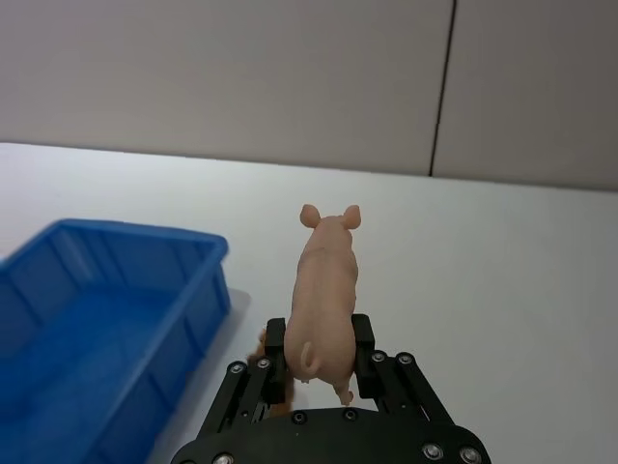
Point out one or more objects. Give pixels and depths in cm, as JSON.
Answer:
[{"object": "pink pig", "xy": [326, 275], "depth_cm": 17.0}]

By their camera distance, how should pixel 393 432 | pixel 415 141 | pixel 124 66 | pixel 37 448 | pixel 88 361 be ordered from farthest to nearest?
pixel 124 66 → pixel 415 141 → pixel 88 361 → pixel 37 448 → pixel 393 432

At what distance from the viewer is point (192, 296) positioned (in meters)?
0.27

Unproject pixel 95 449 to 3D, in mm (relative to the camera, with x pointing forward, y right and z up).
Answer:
(192, -108, -111)

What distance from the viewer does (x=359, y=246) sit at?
0.41 m

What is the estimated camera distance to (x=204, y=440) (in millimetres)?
104

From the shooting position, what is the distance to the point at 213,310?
31.9cm

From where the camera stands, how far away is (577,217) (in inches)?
16.38

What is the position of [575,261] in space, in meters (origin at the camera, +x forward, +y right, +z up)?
(0.364, 0.259, -0.028)

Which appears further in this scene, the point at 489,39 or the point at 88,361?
the point at 489,39

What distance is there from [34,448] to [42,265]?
14.9 cm

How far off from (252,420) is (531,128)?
464mm

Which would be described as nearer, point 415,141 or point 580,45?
point 580,45

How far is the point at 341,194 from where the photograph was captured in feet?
1.61

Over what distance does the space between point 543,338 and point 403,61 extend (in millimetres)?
327

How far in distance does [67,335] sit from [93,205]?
231 millimetres

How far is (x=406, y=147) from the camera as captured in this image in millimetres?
504

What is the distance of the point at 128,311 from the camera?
1.149 ft
